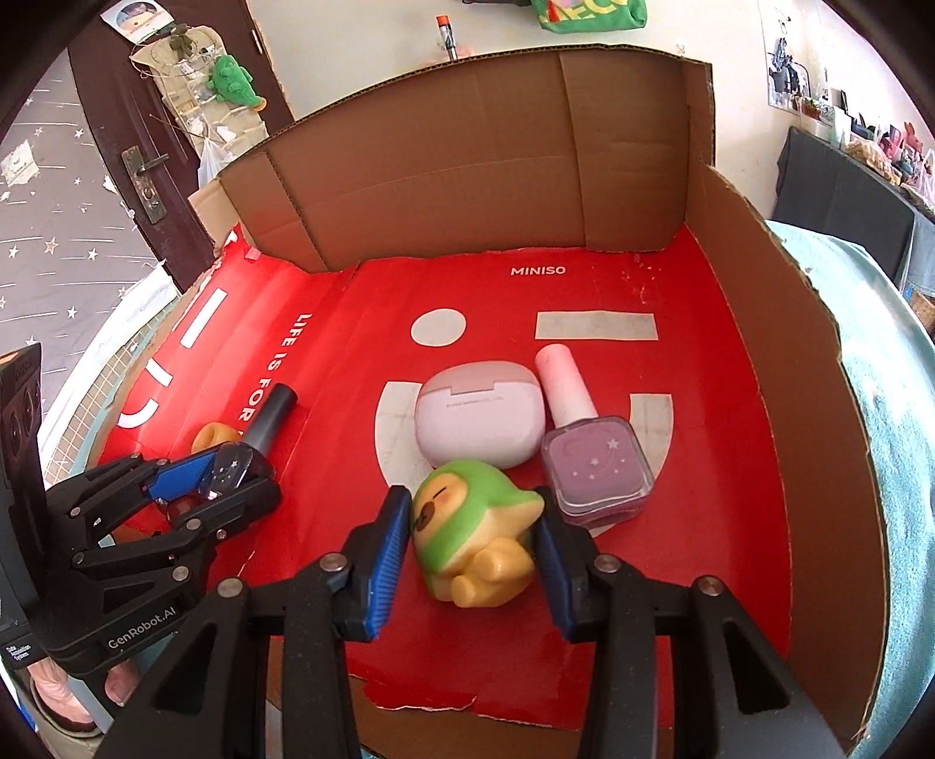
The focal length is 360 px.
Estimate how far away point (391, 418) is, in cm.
16.7
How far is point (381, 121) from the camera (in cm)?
16.5
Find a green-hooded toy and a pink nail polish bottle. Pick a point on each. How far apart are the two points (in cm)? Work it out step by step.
Green-hooded toy: pixel (472, 520), depth ~ 9.2 cm
Pink nail polish bottle: pixel (599, 473), depth ~ 11.0 cm
Offset in the image plane ~ 4.2 cm
Depth offset = 11.0 - 9.2 = 1.8 cm
Straight-line distance = sqrt(offset in the image plane**2 + depth offset**2) = sqrt(4.2**2 + 1.8**2) = 4.6 cm
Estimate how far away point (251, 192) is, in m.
0.217
